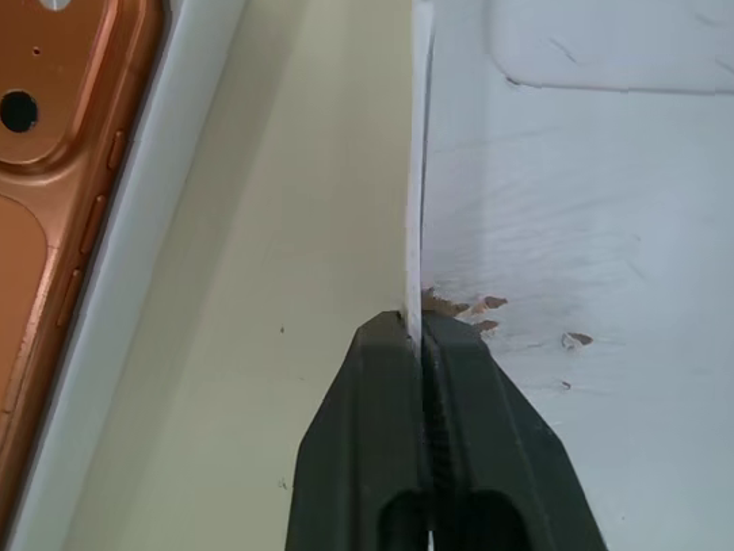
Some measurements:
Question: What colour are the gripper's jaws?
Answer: Dark grey or black

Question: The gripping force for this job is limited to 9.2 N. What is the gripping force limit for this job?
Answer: 9.2 N

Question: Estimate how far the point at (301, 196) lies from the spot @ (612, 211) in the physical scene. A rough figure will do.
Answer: About 0.06 m.

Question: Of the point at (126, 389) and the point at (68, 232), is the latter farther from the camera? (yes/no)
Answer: No.

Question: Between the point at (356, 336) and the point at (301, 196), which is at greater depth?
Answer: The point at (301, 196).

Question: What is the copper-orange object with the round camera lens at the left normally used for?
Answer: It looks like a phone, which is normally used for calls, messages and taking photos.

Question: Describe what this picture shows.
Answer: Dark gripper jaws are closed around the edge of a thin white panel with chipped, scuffed patches, beside a pale yellowish surface and a copper-orange phone-like object in the top left.

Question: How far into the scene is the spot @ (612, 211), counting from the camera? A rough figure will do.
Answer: About 0.10 m.

